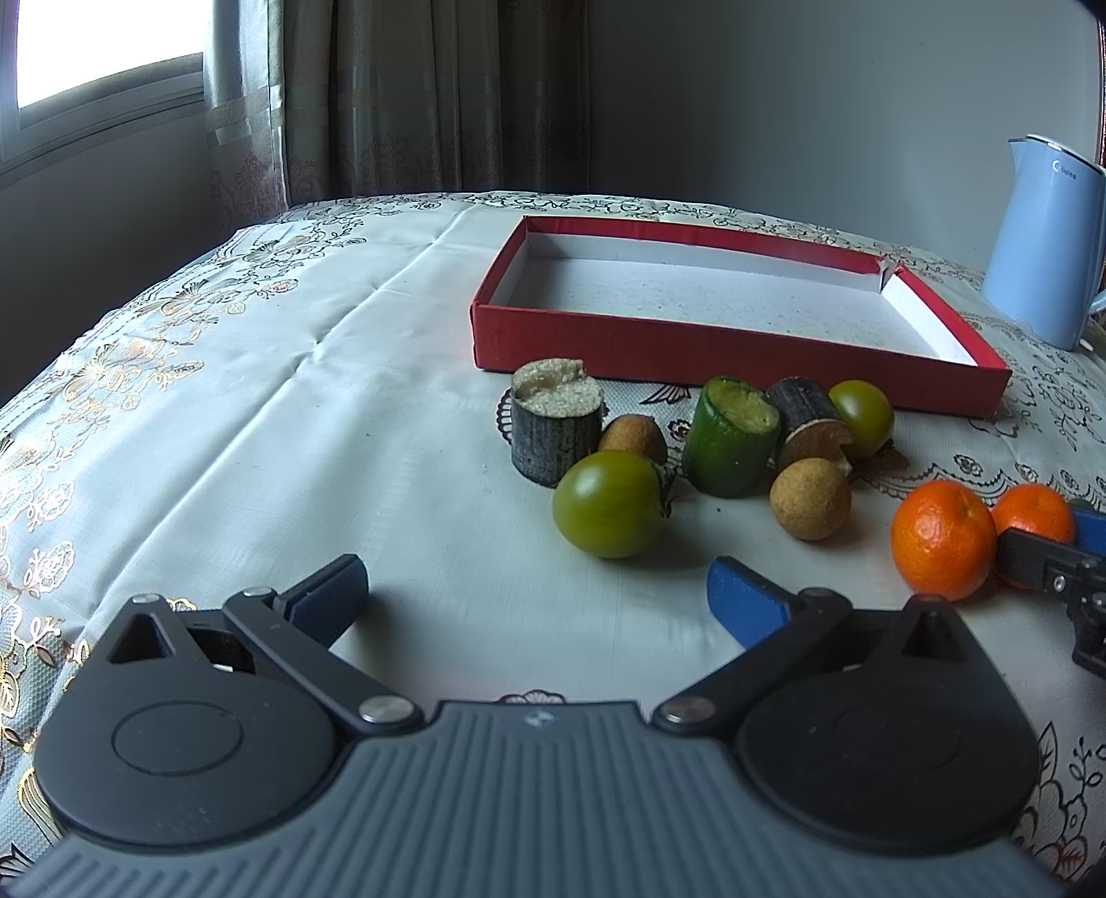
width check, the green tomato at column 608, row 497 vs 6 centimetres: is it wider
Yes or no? No
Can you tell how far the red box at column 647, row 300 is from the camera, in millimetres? About 314 millimetres
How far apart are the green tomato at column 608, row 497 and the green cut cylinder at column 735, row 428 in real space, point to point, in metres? About 0.057 metres
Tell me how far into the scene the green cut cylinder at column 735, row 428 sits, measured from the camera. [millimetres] About 170 millimetres
